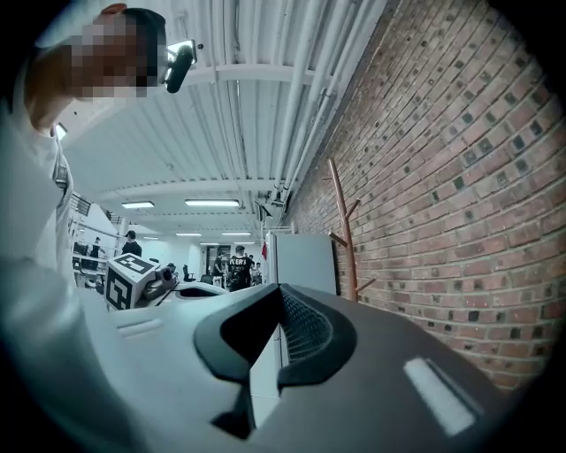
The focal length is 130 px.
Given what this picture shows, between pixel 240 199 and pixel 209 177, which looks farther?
pixel 240 199

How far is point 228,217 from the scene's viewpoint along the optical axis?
13.828 feet

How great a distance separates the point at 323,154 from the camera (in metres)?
1.372

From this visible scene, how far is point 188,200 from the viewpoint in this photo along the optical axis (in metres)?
2.578

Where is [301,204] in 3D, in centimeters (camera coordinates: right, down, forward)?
(31.3, -31.1, 227.7)

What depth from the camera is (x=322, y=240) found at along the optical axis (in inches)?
43.71

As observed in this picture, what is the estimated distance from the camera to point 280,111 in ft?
4.477

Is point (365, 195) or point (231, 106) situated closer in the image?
point (365, 195)

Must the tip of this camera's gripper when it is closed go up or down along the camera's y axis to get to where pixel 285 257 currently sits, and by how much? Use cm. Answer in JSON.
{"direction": "down", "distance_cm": 22.0}

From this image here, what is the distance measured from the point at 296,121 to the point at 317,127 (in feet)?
0.895

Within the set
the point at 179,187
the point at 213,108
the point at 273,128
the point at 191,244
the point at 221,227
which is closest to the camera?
the point at 213,108

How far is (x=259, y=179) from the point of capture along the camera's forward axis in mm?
2730

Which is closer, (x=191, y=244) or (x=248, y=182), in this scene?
(x=248, y=182)

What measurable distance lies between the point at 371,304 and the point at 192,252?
621.1 centimetres

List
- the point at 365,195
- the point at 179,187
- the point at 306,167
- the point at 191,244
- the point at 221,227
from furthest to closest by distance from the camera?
1. the point at 191,244
2. the point at 221,227
3. the point at 179,187
4. the point at 306,167
5. the point at 365,195

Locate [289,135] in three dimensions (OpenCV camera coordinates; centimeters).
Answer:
(7.0, -92.7, 127.3)

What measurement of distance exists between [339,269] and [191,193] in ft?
11.771

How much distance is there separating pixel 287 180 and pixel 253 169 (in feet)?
2.689

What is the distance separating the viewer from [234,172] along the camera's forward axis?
2.422m

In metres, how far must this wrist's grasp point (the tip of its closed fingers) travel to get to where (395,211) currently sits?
0.744

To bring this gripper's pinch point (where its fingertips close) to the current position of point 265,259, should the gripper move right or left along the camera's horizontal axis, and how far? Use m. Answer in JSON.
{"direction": "left", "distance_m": 0.148}

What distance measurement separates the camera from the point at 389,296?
55.5cm

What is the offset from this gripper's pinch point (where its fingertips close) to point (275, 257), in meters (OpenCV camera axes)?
(-0.051, 0.211, 0.899)

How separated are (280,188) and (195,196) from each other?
240.2 centimetres

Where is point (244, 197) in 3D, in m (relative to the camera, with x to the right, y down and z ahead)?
(-0.996, -0.649, 3.344)

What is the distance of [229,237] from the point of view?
4.506 m

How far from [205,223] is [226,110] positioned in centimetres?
409.1
